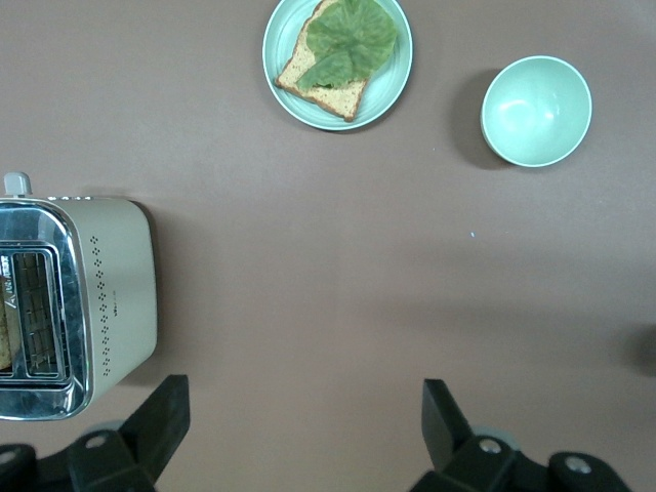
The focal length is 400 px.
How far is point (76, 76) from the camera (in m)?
0.56
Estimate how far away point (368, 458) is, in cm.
62.6
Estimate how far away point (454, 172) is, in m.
0.56
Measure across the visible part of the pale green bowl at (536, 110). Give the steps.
Actual size: about 13.5 cm
Edge pixels: (524, 167), (548, 56)
Size in the image = sqrt((548 - 524)^2 + (167 - 56)^2) = 114 px
